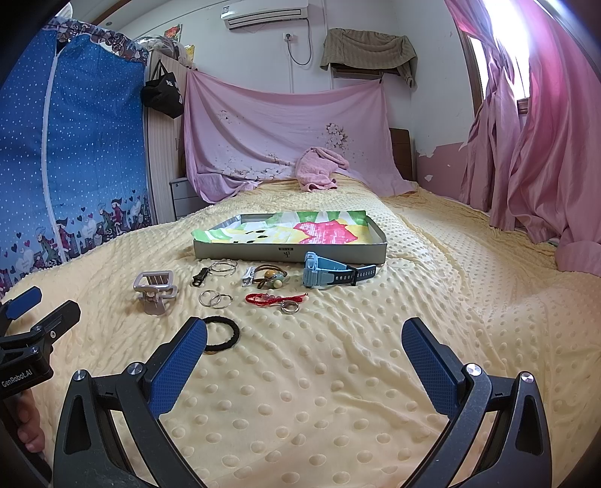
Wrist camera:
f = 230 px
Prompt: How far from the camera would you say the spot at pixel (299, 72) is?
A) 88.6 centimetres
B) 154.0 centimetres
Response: B

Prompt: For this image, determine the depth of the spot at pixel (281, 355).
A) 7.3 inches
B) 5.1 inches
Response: A

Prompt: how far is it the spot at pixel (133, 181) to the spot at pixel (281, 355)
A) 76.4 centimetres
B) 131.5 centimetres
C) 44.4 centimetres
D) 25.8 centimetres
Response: B

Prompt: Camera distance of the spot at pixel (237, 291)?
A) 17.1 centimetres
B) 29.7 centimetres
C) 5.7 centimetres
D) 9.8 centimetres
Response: B

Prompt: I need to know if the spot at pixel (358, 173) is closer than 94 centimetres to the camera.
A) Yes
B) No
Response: B

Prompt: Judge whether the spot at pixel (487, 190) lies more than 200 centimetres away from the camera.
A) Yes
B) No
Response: B

